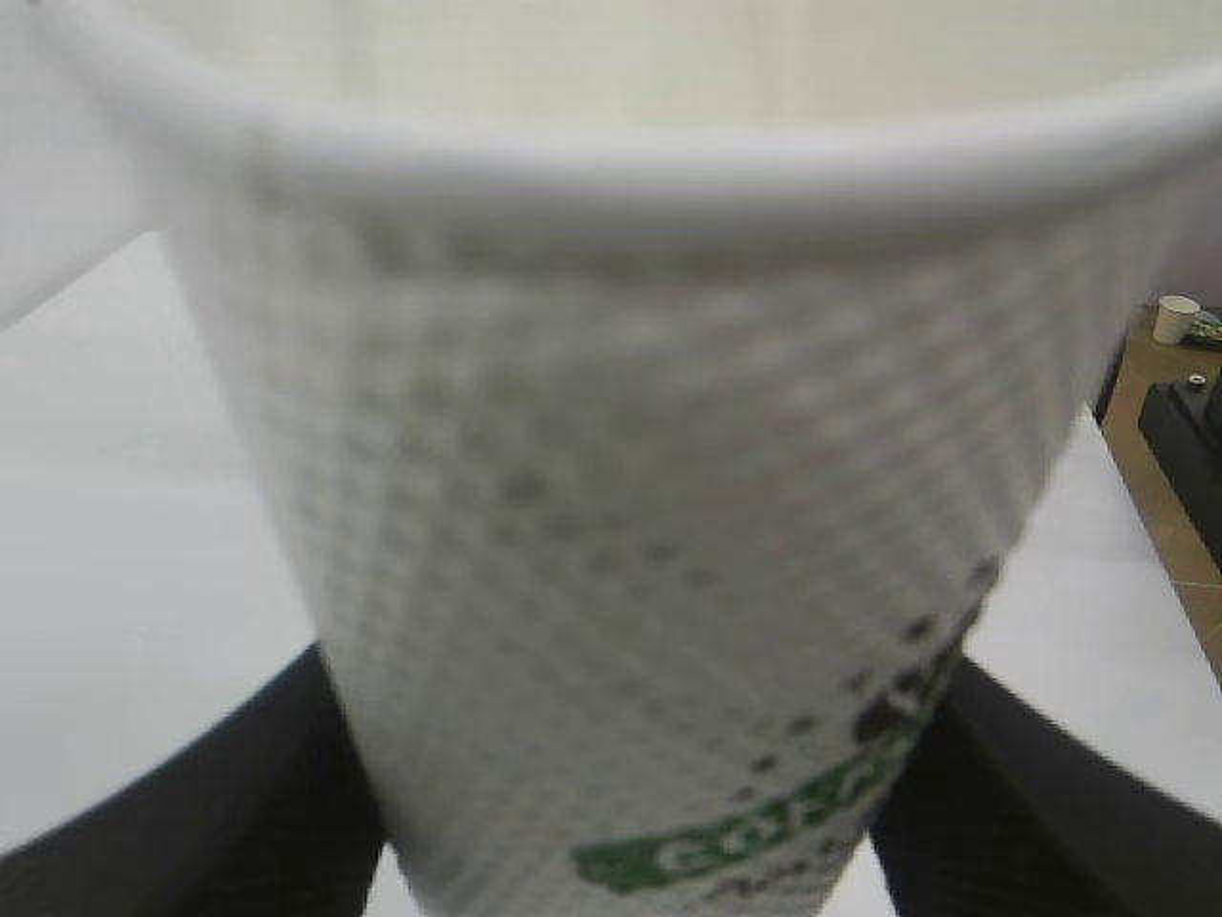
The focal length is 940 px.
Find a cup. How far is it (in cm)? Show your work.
Position in the image: (1177, 310)
Edge pixels: (1171, 345), (1181, 296)
Size in pixels = √((1181 − 1171)² + (345 − 296)²) = 50 px
Actual size ≈ 11.1 cm
Depth = focal length × actual size ÷ size in pixels = 940 × 11.1 ÷ 50 = 208.7 cm
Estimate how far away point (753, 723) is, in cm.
6.8
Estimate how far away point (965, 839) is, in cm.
8.7
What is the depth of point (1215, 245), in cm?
212.6
